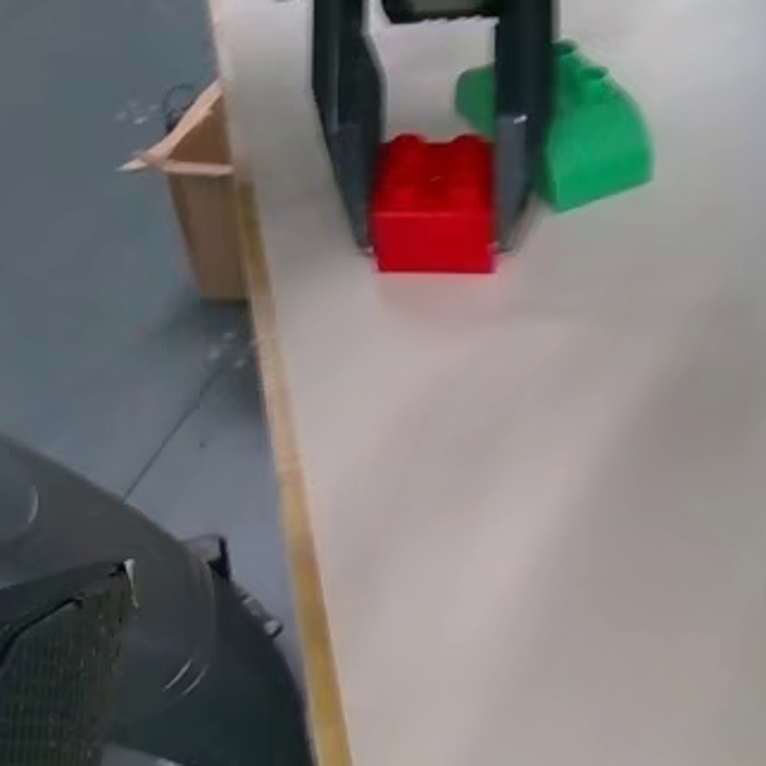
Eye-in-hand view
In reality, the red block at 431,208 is 29 millimeters wide.
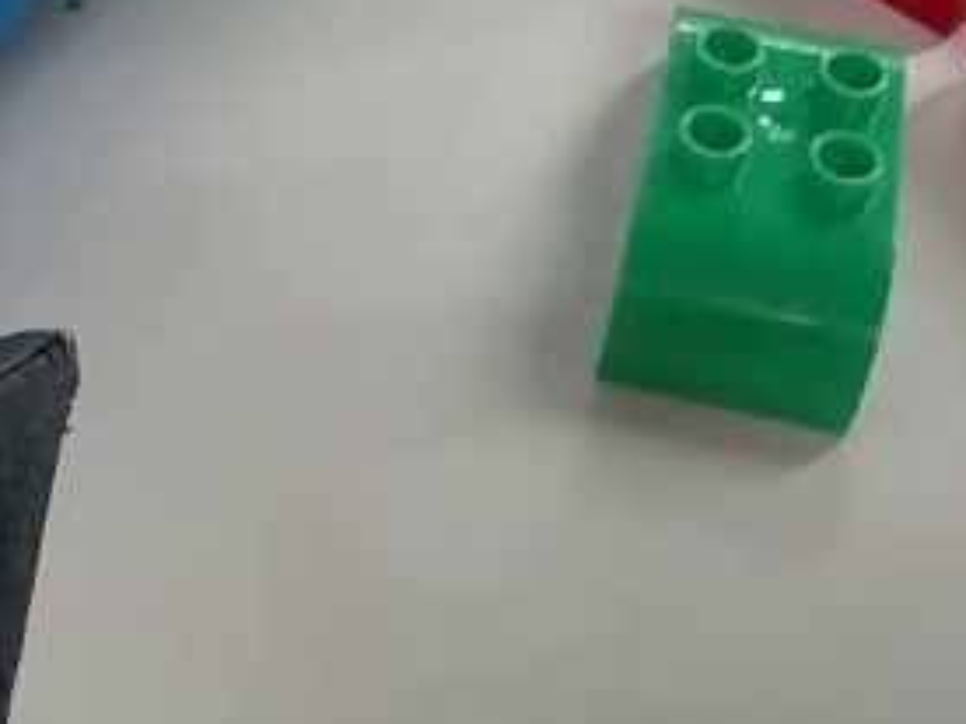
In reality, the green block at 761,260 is 32 millimeters wide.
